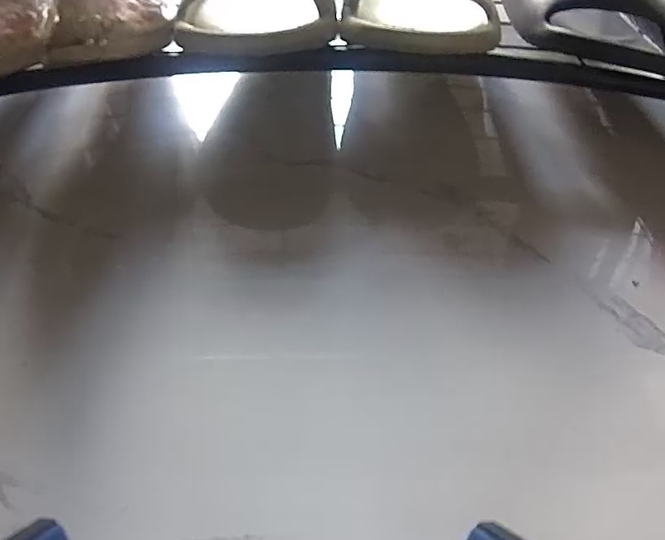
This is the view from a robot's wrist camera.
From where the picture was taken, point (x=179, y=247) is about 30.3 centimeters away.
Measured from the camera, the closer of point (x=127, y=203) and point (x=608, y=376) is point (x=608, y=376).
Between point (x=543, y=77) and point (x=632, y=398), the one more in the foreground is point (x=632, y=398).
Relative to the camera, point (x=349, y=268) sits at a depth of 29.3 centimeters.
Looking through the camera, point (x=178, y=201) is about 33.0 centimeters away.
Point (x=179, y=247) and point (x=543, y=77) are 24.8 centimeters apart.
